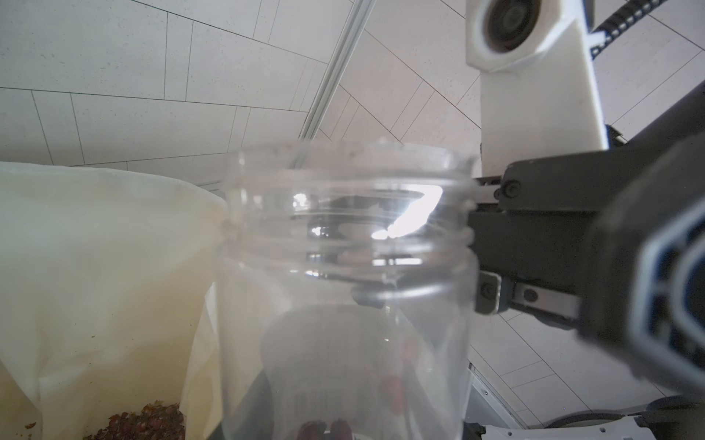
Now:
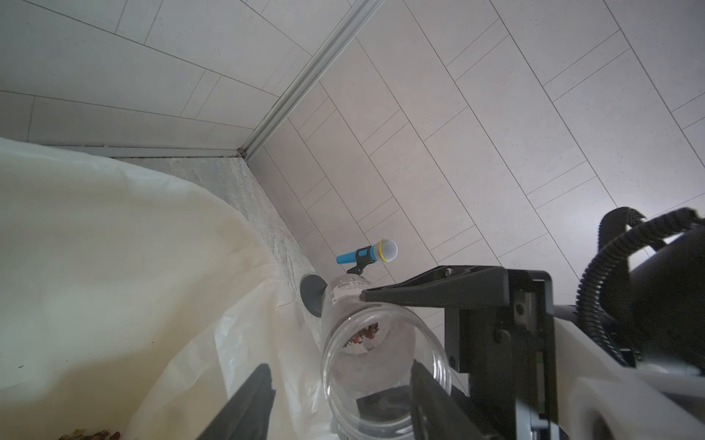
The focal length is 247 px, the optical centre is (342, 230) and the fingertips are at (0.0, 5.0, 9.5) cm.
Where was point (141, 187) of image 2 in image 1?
[136, 187]
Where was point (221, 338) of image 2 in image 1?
[211, 305]
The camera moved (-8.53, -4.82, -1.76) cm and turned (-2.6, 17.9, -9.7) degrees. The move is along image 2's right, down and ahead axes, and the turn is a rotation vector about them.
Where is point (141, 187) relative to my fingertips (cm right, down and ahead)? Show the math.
Match in image 1: (136, 187)
Lens distortion: small
Without the rotation = (136, 187) rotated by (2.6, -17.9, 9.7) degrees = (-36, 96)
Parallax in x = -36 - 141 = -177 px
Pixels from centre = -36 - 342 = -378 px
Depth = (focal length * move right - pixels from centre * move ahead) / parallax = (247 * (-8.53) - (-378) * (-1.76)) / (-177) = (-2106.91 - 665.28) / (-177) = -2772.19 / (-177) = 15.7 cm
Right of the camera = (x - centre x) * depth / focal length = (141 - 342) * 15.7 / 247 = -12.8 cm
Down from the camera = (y - centre y) * depth / focal length = (187 - 230) * 15.7 / 247 = -2.7 cm
From the fingertips = (right, down, depth) - fingertips = (-12.8, -2.7, 15.7) - (0.0, 5.0, 9.5) = (-12.8, -7.7, 6.2) cm
If I closed now, would that point be between the fingertips? no
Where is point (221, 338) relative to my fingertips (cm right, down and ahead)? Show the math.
Match in image 1: (211, 305)
Lens distortion: small
Without the rotation = (211, 305) rotated by (2.6, -17.9, 9.7) degrees = (76, 275)
Parallax in x = 76 - 221 = -145 px
Pixels from centre = 76 - 342 = -266 px
Depth = (focal length * move right - pixels from centre * move ahead) / parallax = (247 * (-8.53) - (-266) * (-1.76)) / (-145) = (-2106.91 - 468.16) / (-145) = -2575.07 / (-145) = 17.8 cm
Right of the camera ≈ -8.7 cm
Down from the camera ≈ 7.3 cm
From the fingertips = (right, down, depth) - fingertips = (-8.7, 7.3, 17.8) - (0.0, 5.0, 9.5) = (-8.7, 2.3, 8.3) cm
If I closed now, would that point be between the fingertips? no
